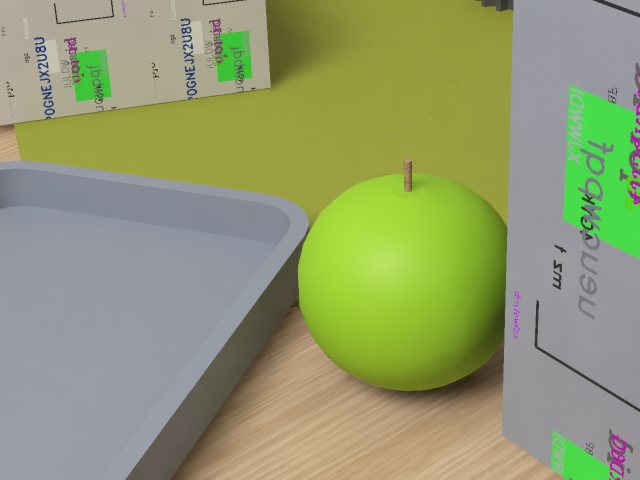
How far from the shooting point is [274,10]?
75.4cm

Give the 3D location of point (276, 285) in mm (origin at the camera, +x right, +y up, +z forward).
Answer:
(-15, -15, 496)

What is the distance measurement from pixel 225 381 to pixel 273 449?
2.9cm

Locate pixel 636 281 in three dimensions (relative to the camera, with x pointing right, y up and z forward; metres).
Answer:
(0.080, -0.011, 0.377)

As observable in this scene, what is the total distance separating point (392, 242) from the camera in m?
0.437

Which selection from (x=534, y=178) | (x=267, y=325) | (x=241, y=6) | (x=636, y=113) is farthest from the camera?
(x=241, y=6)

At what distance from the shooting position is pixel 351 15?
744mm

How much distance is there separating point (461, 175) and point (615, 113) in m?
0.229

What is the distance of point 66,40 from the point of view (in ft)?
2.086

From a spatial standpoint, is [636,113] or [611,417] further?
[611,417]

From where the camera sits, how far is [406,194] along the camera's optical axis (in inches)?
17.70

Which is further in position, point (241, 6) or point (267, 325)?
point (241, 6)

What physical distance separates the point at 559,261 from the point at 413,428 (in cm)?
8.4

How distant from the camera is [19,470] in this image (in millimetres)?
436

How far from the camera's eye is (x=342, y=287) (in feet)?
1.445

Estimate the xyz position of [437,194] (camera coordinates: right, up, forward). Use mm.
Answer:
(36, 14, 450)

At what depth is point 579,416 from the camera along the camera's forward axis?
1.363 feet

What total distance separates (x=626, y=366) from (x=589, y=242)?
3.5 centimetres

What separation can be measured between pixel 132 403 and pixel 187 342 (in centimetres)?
3.6

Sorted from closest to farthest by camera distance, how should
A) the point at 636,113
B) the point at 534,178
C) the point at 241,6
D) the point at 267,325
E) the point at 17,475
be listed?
1. the point at 636,113
2. the point at 534,178
3. the point at 17,475
4. the point at 267,325
5. the point at 241,6

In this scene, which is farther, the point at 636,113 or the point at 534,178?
the point at 534,178

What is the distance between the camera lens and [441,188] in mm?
454

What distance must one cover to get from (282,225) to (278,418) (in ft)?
0.313
